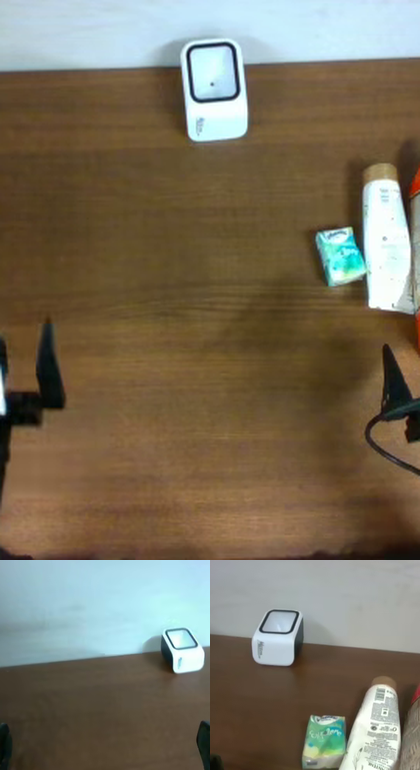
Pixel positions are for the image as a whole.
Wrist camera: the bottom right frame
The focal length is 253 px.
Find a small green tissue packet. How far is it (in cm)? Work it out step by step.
Position in the image: (325, 740)
Edge pixels: (323, 715), (323, 768)
Apparent size = 768 - 715 = 53 px
Real size: about 7.0 cm
Distance = focal length * real size / apparent size = 253 * 7.0 / 53 = 33.4 cm
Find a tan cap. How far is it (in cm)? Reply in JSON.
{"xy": [385, 681], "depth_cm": 39.1}
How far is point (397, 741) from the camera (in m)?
0.303
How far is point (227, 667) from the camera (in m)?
0.525
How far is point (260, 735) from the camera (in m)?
0.354
